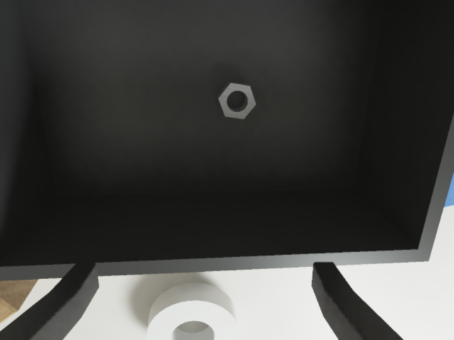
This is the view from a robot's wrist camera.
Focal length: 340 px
How far does the hand need to go straight ahead to be even with the nut?
1) 0.17 metres
2) 0.08 metres
-> 2)
How far must the arm move sideways so the gripper is aligned with the nut?
1) 0.02 metres left
2) 0.02 metres right
-> 2)
fingertips to the bin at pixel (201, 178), forward component along the tool axis only?
1) 0.09 metres
2) 0.05 metres
-> 1)
